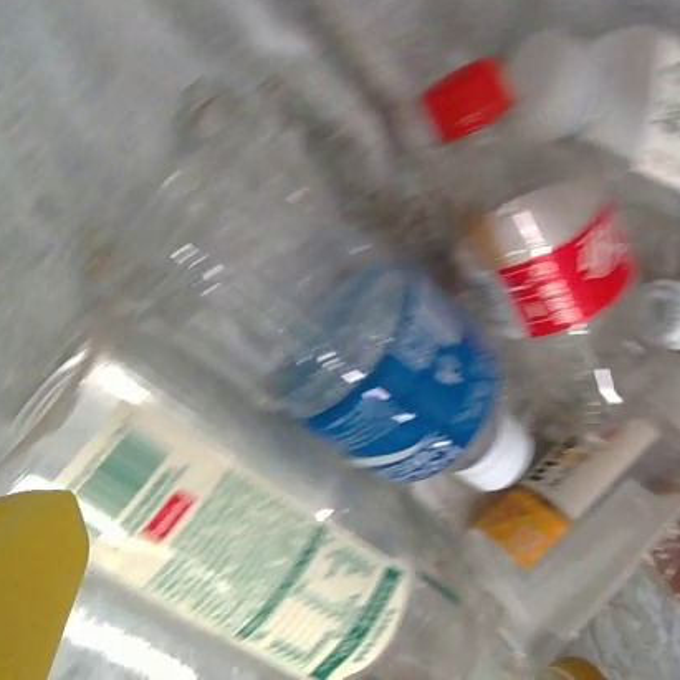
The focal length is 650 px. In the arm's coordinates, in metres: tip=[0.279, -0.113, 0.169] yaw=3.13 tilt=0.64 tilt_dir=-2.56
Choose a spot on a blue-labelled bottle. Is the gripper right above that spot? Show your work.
Blue-labelled bottle: at (240, 262)
Where the gripper would land: (176, 350)
Error right in the image ≈ 0.023 m
Error up in the image ≈ 0.028 m
Image right, in the arm's axes = (cos(yaw), sin(yaw)) = (cos(3.13), sin(3.13)) = (-1.000, 0.012)
Image up, in the arm's axes = (-sin(yaw), cos(yaw)) = (-0.012, -1.000)
Move = error right × image right + error up × image up = 0.023 × (-1.000, 0.012) + 0.028 × (-0.012, -1.000) = (-0.023, -0.028) m
Target = tip + move = (0.279, -0.113) + (-0.023, -0.028) = (0.256, -0.141) m
Distance to move = √((-0.023)² + (-0.028)²) = 0.036 m
Lined up (within 0.02 m)? 0.036 ≥ 0.02, so no
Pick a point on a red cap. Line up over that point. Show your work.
Red cap: at (472, 96)
Where the gripper would land: (176, 350)
Error right in the image ≈ 0.089 m
Error up in the image ≈ 0.084 m
Image right, in the arm's axes = (cos(yaw), sin(yaw)) = (cos(3.13), sin(3.13)) = (-1.000, 0.012)
Image up, in the arm's axes = (-sin(yaw), cos(yaw)) = (-0.012, -1.000)
Move = error right × image right + error up × image up = 0.089 × (-1.000, 0.012) + 0.084 × (-0.012, -1.000) = (-0.090, -0.083) m
Target = tip + move = (0.279, -0.113) + (-0.090, -0.083) = (0.189, -0.196) m
Distance to move = √((-0.090)² + (-0.083)²) = 0.122 m
Lined up to begin with (within 0.02 m)? 0.122 ≥ 0.02, so no
